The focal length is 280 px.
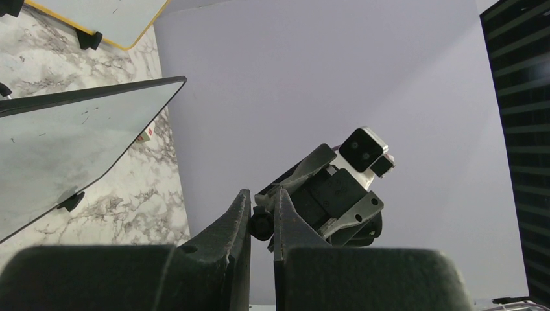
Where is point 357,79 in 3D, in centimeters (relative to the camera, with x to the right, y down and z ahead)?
(23.4, -23.5, 82.8)

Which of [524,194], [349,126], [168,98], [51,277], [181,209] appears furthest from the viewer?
[524,194]

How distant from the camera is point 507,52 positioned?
2260mm

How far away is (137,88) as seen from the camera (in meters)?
0.246

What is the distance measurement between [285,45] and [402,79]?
1.181ft

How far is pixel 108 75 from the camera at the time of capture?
1.789ft

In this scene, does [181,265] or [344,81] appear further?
[344,81]

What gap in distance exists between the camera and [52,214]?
0.363 m

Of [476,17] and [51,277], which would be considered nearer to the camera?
[51,277]

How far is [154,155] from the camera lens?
26.90 inches

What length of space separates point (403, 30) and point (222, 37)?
53.6cm

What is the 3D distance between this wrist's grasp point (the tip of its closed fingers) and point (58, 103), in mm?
125

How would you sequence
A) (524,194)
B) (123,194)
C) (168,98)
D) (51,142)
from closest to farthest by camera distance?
(51,142) < (168,98) < (123,194) < (524,194)

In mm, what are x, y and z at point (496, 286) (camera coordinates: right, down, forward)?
(637, 373, 808)

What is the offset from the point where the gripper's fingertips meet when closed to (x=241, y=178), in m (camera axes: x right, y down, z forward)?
(-0.102, 0.041, 0.706)

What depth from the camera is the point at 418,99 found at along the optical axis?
81.3cm

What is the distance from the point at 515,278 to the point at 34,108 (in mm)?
1112

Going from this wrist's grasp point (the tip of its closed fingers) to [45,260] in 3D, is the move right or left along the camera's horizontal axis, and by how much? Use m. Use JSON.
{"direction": "left", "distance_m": 0.020}

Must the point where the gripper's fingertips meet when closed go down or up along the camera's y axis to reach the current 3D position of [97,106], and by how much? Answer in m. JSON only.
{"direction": "up", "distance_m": 0.057}

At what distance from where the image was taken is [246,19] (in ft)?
2.771

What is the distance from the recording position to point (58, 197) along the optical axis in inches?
12.26

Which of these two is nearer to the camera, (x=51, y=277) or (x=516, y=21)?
(x=51, y=277)

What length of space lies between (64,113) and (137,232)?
1.450 ft

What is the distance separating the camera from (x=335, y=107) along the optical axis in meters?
0.836

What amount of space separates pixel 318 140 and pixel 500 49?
2.437 meters

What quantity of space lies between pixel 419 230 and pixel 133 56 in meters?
0.894

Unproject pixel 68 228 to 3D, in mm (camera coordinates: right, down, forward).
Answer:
(-289, 96, 384)
